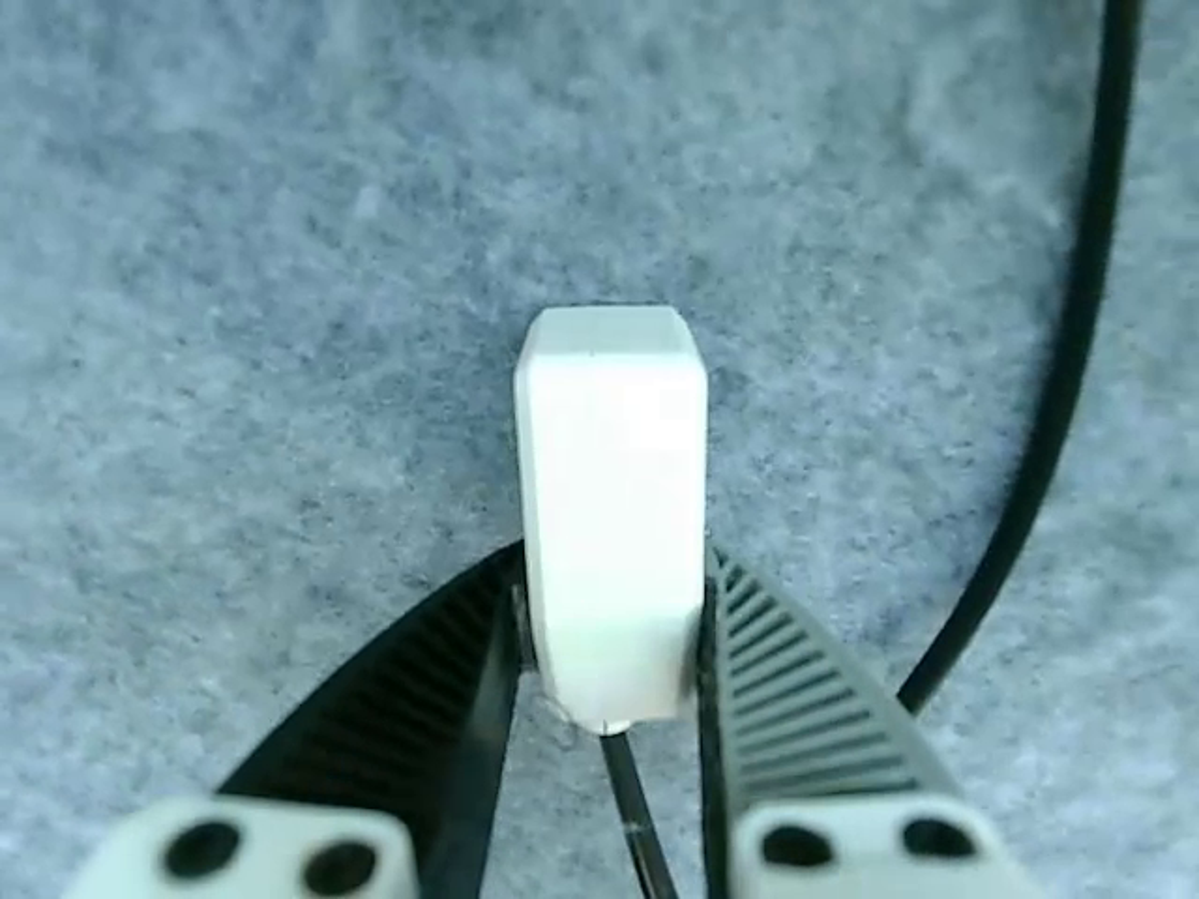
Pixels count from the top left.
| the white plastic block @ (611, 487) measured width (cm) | 2.2 |
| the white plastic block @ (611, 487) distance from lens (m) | 0.101 |
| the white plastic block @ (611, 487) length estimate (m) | 0.058 |
